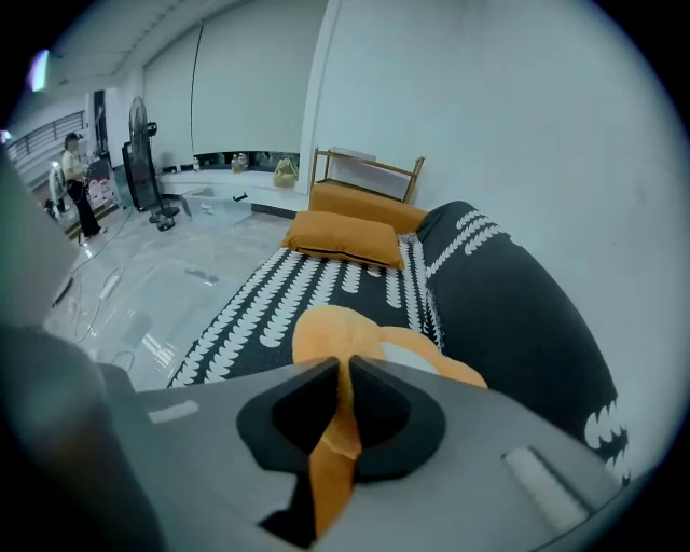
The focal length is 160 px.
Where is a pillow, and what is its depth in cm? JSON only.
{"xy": [319, 234], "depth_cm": 44.9}
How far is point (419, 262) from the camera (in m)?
0.620
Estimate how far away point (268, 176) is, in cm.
146.8
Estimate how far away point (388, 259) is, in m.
0.469
